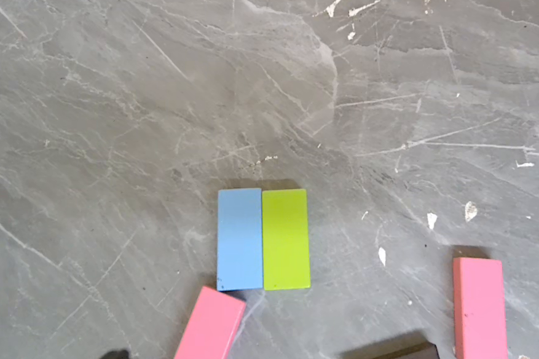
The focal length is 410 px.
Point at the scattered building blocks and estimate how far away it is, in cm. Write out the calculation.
Pixel: (479, 310)
Edges: (454, 312), (505, 310)
Span in pixels = √((505 - 454)² + (312 - 310)²) = 51 px
Actual span ≈ 3.3 cm
Depth = focal length × actual span / span in pixels = 410 × 3.3 / 51 = 26.5 cm
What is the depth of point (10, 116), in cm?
29.4
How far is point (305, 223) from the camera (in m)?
0.27
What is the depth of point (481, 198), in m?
0.30
